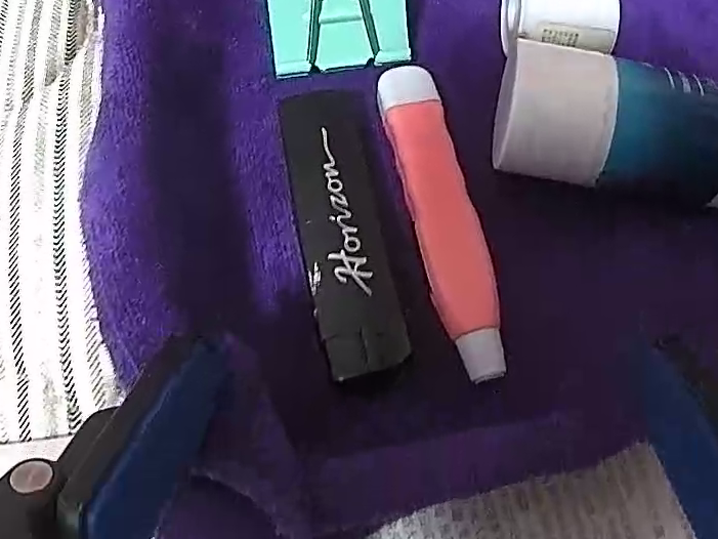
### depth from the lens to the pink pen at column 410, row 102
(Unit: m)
Estimated at 0.171 m.

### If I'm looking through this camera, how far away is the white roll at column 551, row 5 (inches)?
Looks like 6.9 in.

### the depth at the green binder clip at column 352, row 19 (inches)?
It's roughly 7.2 in from the lens.

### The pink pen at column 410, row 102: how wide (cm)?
I'd estimate 1.6 cm.

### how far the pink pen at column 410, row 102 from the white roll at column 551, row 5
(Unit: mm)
I get 50 mm.

